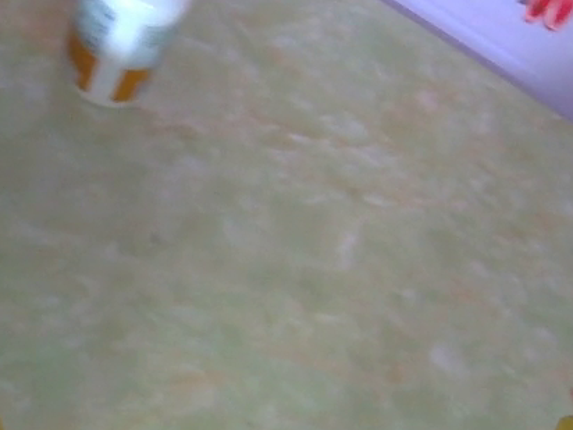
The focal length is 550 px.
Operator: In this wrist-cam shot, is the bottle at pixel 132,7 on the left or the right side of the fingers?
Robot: Left.
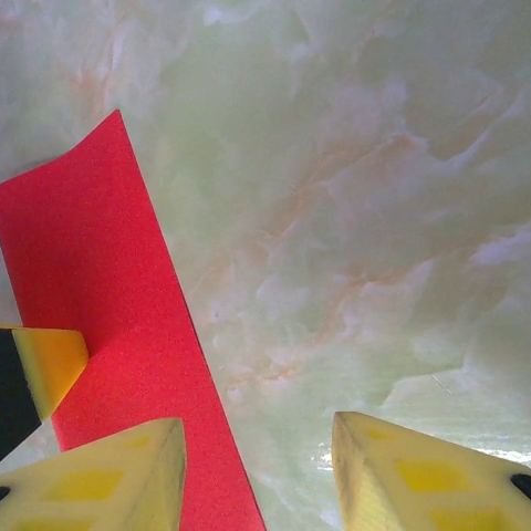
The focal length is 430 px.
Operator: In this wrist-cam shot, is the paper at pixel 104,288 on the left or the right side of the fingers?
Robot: Left.
